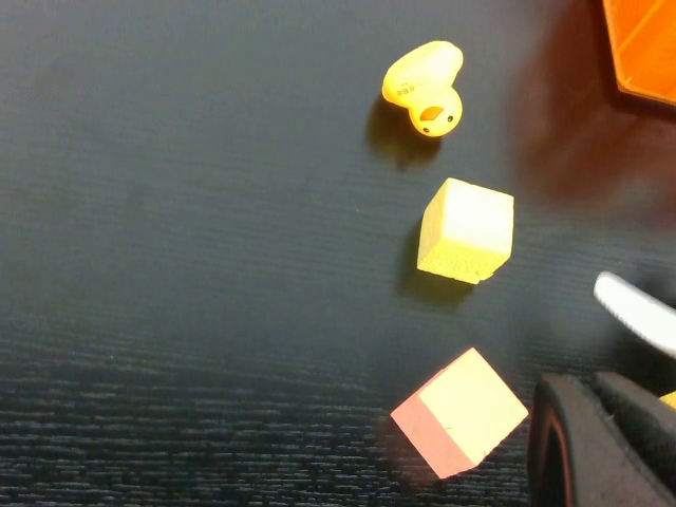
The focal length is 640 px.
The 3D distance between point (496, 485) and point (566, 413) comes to 22.5 centimetres.
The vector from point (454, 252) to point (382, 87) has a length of 12.2 centimetres.
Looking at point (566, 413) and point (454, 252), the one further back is point (454, 252).
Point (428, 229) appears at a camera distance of 34.2 centimetres.
